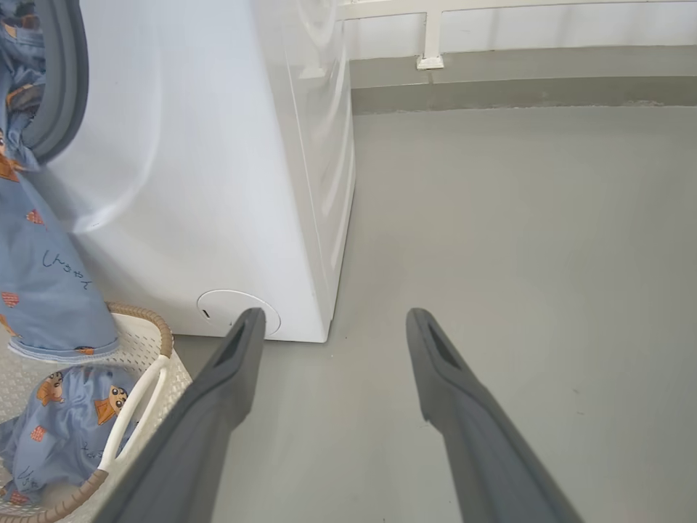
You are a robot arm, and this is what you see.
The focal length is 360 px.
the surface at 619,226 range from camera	605 millimetres
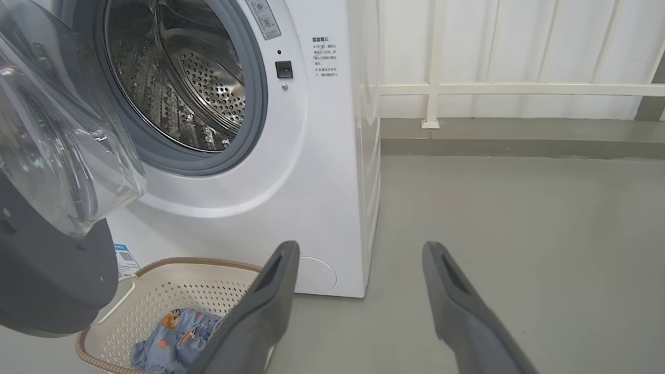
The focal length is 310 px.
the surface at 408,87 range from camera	1178 millimetres
